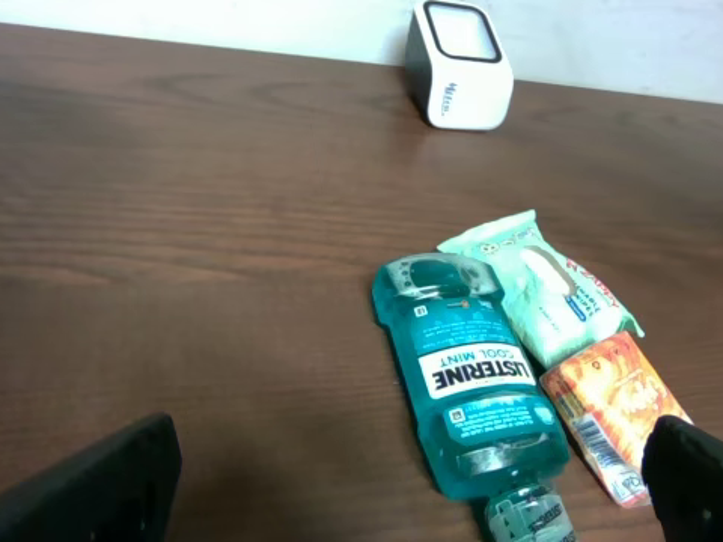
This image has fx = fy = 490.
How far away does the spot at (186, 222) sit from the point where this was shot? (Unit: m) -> 0.331 m.
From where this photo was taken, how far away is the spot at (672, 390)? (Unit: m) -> 0.285 m.
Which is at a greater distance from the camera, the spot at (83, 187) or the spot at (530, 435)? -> The spot at (83, 187).
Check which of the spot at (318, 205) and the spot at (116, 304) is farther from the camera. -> The spot at (318, 205).
